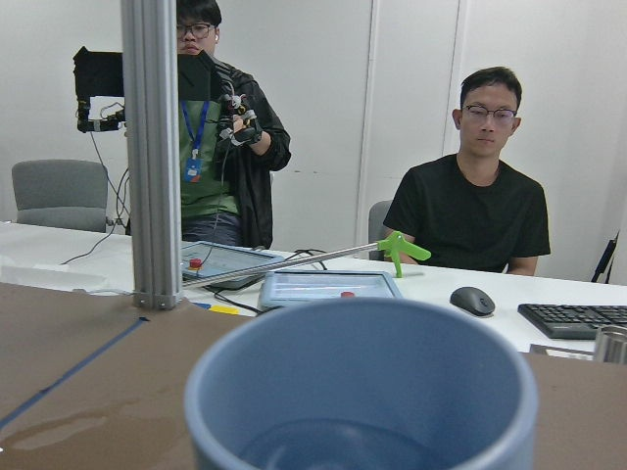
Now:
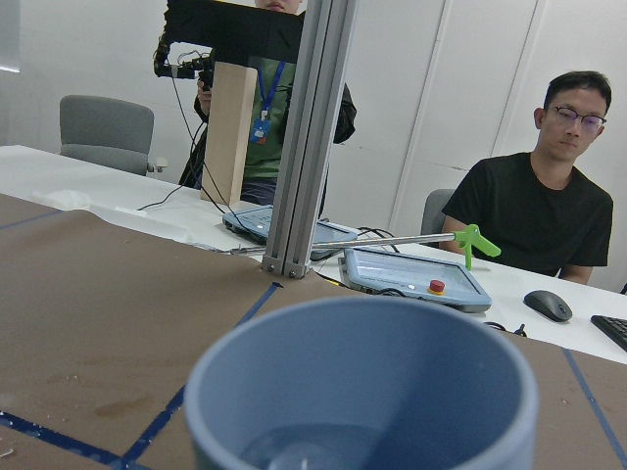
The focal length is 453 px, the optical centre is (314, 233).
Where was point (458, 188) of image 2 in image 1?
[394, 198]
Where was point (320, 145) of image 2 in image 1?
[161, 173]
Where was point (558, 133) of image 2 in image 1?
[474, 131]
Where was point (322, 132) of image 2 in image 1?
[161, 160]
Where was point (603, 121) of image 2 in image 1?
[516, 113]
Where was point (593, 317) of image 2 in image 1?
[519, 307]
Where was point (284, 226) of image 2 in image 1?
[146, 260]
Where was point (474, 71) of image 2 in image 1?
[411, 84]
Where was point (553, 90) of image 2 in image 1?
[465, 90]
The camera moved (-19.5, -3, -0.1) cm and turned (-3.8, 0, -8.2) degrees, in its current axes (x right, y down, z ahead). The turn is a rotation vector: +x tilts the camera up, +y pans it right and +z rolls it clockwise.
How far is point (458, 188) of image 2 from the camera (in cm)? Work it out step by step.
In image 1: (394, 198)
Lens distortion: small
Corrected for the turn = (394, 198) rotated by (3.8, 0, 8.2) degrees = (401, 180)
Shift in x = 401 - 458 = -57 px
Pixels from centre = 401 - 314 = 87 px
Depth = (focal length × move right - pixels from centre × move ahead) / shift = (453 × (-19.5) - 87 × (-0.1)) / (-57) = (-8833.5 - (-8.7)) / (-57) = -8824.8 / (-57) = 154.8 cm
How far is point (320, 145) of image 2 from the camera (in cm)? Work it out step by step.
In image 1: (161, 173)
Lens distortion: small
Corrected for the turn = (161, 173) rotated by (3.8, 0, 8.2) degrees = (171, 121)
Shift in x = 171 - 320 = -149 px
Pixels from centre = 171 - 314 = -143 px
Depth = (focal length × move right - pixels from centre × move ahead) / shift = (453 × (-19.5) - (-143) × (-0.1)) / (-149) = (-8833.5 - 14.3) / (-149) = -8847.8 / (-149) = 59.4 cm
